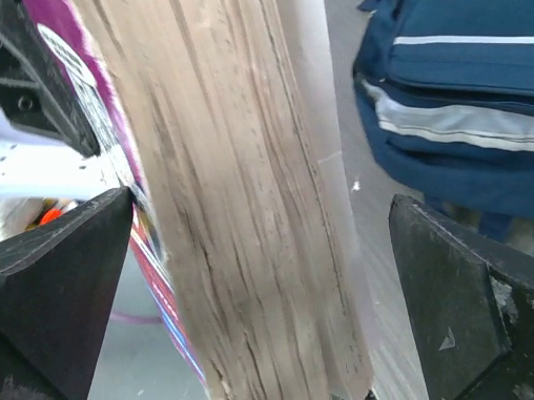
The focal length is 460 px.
Q1. Hey, is the bag @ (532, 66) within 40 cm of your fingertips right now?
A1. yes

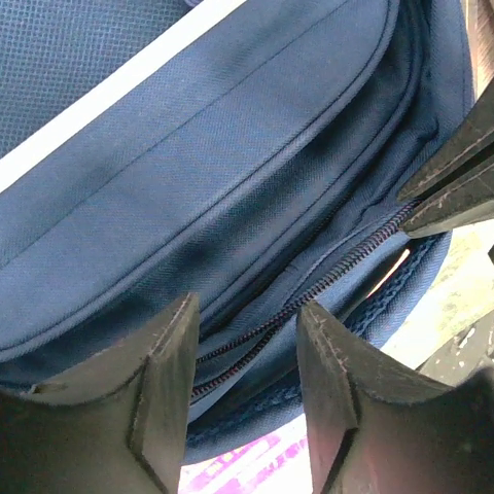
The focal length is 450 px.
Q2. Hey, is the bag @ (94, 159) within 20 cm of your fingertips right now?
A2. yes

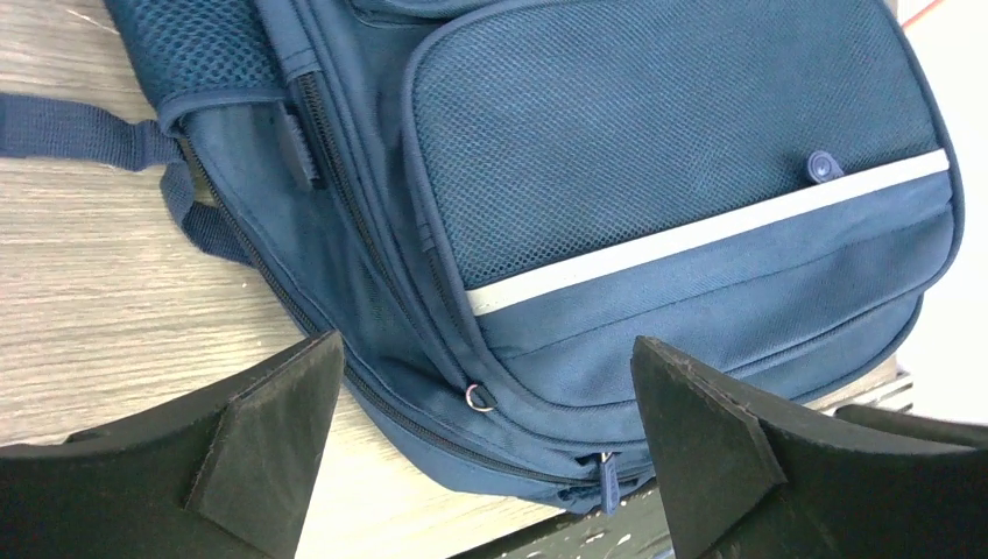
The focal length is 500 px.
Q3. Hey, is the bag @ (526, 181) within 8 cm of your fingertips right now?
A3. yes

